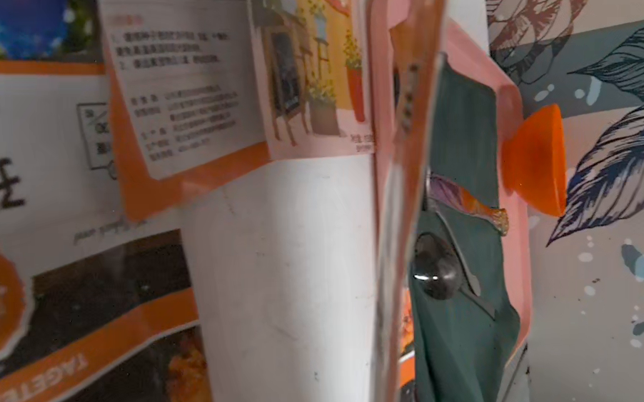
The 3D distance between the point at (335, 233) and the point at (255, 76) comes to 8.4 cm.
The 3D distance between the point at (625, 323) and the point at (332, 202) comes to 48.6 cm.
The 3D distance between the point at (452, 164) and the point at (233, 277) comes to 22.8 cm.
